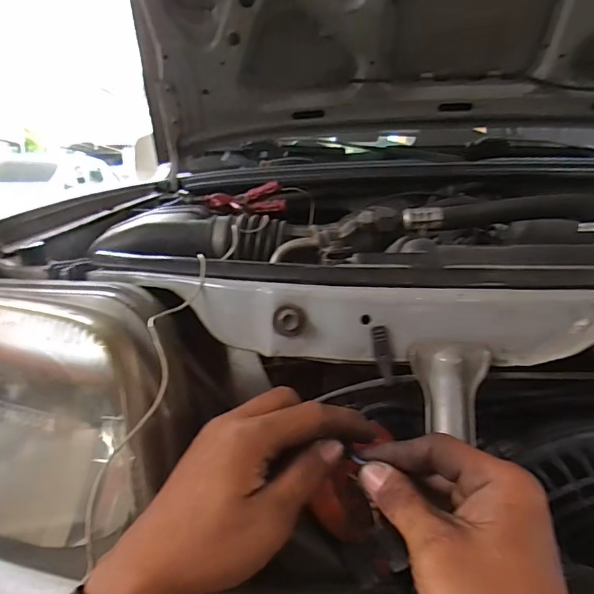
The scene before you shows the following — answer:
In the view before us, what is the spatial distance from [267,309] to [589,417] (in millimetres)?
254

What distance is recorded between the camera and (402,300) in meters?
0.321

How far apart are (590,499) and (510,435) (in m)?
0.070

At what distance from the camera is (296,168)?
1.044m

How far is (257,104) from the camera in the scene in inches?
40.36

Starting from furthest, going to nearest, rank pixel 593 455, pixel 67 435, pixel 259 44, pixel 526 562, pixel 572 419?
1. pixel 259 44
2. pixel 67 435
3. pixel 572 419
4. pixel 593 455
5. pixel 526 562

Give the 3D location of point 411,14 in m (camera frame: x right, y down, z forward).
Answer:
(0.210, -0.522, 0.911)

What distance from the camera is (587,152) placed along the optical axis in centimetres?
110.3

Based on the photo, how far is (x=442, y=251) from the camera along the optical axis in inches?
16.38

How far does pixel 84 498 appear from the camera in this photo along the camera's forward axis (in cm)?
40.0

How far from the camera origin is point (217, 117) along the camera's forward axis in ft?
3.332

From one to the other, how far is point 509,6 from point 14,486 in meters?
1.081

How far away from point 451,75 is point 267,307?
866 millimetres

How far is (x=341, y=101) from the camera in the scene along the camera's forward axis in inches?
39.77

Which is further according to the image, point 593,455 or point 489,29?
point 489,29

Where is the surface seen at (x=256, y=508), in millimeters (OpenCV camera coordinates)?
(-21, 109, 234)

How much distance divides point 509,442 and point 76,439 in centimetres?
36.4

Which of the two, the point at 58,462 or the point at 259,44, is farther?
the point at 259,44

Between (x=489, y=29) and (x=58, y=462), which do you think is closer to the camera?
(x=58, y=462)

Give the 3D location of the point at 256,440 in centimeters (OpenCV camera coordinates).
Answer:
(-2.2, 7.8, 24.8)

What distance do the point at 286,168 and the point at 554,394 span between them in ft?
2.678

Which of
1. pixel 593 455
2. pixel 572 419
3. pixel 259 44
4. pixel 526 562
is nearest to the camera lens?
pixel 526 562

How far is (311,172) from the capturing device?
102.7 centimetres
